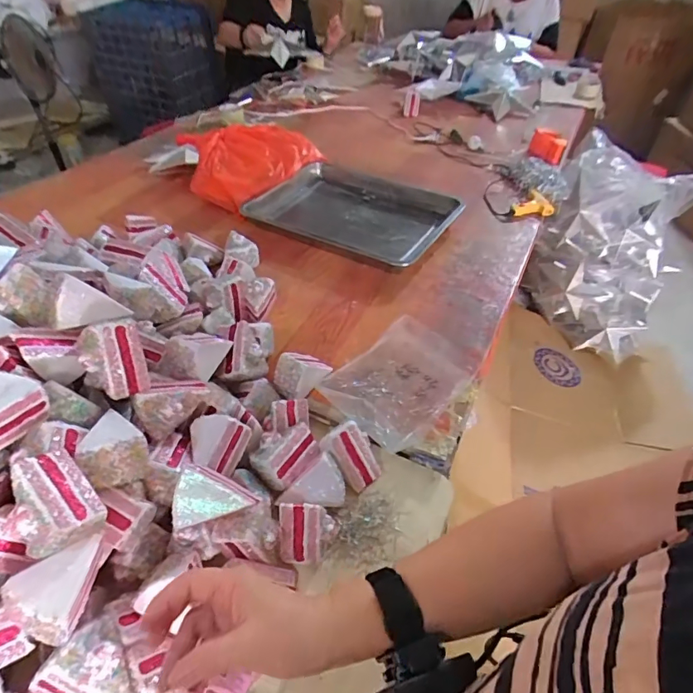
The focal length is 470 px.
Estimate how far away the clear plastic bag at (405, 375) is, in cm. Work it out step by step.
Opposite edges: (357, 425), (443, 338)
True span ≈ 19.8 cm
Apparent span = √((443 - 357)² + (425 - 338)²) = 122 px
Depth = focal length × true span / apparent span = 470 × 19.8 / 122 = 76.3 cm
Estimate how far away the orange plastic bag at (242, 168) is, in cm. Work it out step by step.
Opposite edges: (190, 183), (324, 157)
True span ≈ 34.9 cm
Apparent span = √((324 - 190)² + (183 - 157)²) = 136 px
Depth = focal length × true span / apparent span = 470 × 34.9 / 136 = 120.6 cm
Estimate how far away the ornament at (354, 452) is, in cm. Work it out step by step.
Opposite edges: (334, 428), (372, 483)
True span ≈ 9.4 cm
Apparent span = √((372 - 334)² + (483 - 428)²) = 67 px
Depth = focal length × true span / apparent span = 470 × 9.4 / 67 = 65.9 cm
